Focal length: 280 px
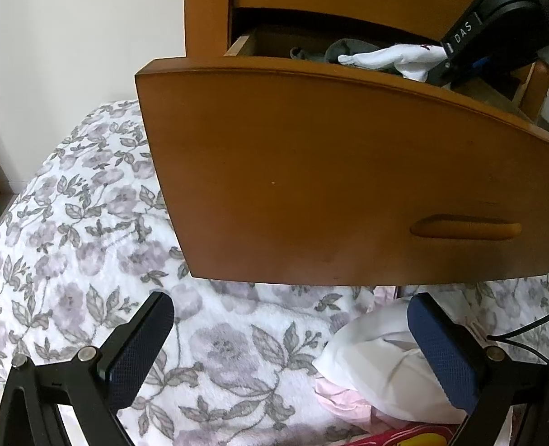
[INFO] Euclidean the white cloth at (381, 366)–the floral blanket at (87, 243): 15.5 inches
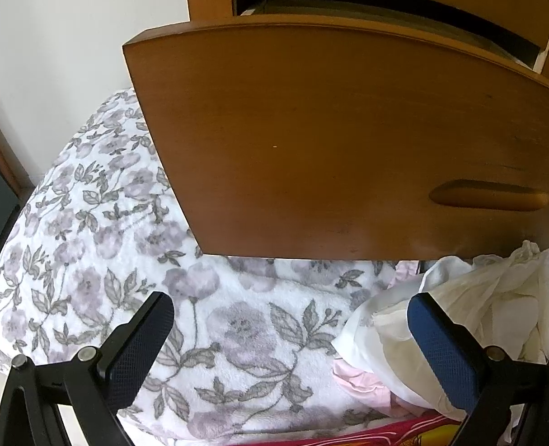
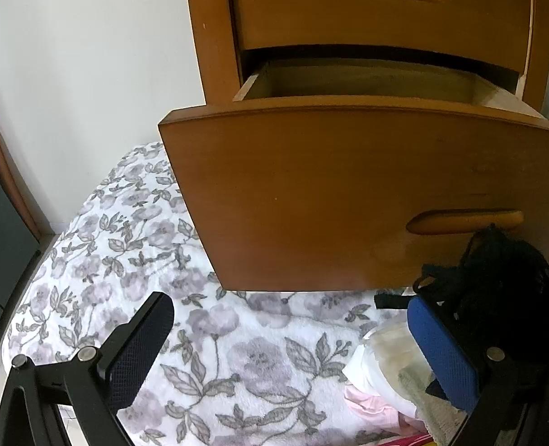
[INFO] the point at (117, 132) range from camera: 32.6 inches
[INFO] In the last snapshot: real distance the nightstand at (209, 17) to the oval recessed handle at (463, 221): 12.9 inches
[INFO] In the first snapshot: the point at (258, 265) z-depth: 7.2 inches
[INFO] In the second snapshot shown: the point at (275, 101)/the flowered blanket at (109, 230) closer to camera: the point at (275, 101)
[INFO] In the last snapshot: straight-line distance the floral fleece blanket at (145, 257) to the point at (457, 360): 18.3 inches
